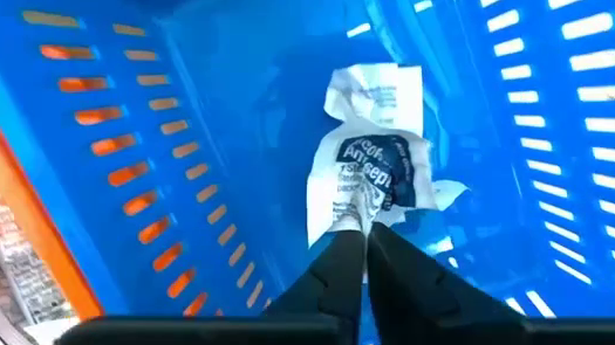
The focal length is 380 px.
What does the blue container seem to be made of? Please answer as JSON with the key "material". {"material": "plastic"}
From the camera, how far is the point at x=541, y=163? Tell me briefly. The camera is separated from the point at x=541, y=163 by 10.3cm.
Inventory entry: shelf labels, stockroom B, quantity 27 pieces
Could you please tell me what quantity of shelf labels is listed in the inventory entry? The entry lists 27 pieces.
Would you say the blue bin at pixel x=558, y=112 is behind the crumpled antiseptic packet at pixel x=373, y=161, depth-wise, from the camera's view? Nope
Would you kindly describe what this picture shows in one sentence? A crumpled white packet with dark printing lies inside a blue slotted basket, with a dark gripper at the bottom edge of the view.
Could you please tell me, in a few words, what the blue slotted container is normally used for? Holding or storing items
